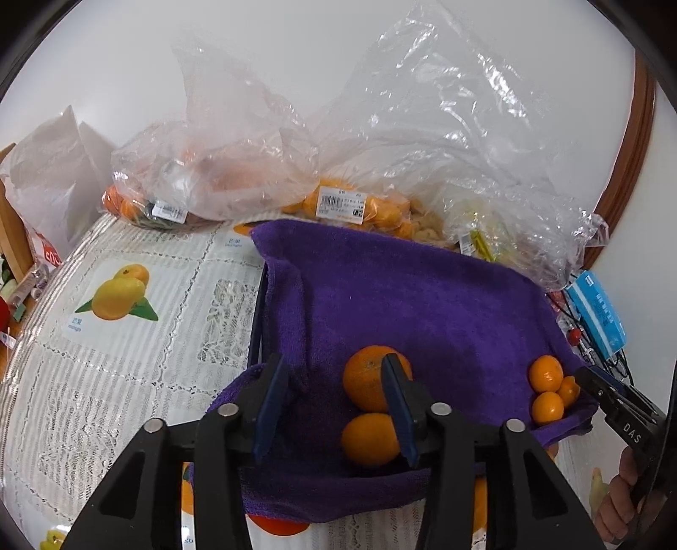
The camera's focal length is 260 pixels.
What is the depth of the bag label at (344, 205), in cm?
29.2
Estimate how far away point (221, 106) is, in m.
0.15
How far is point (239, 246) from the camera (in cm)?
23.6
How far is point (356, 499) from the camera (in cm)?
9.3
